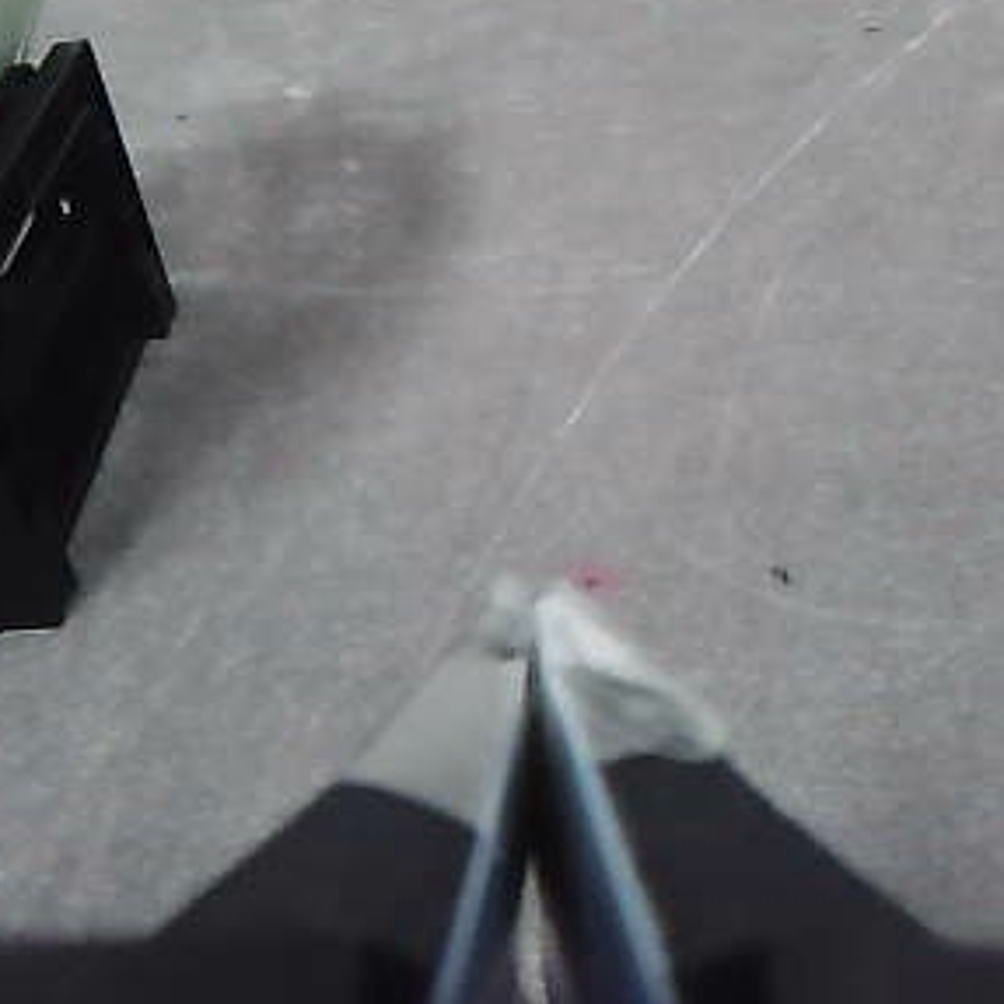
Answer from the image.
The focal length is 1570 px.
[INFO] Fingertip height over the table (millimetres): 118
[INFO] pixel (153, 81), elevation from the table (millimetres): 0
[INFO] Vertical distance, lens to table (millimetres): 213
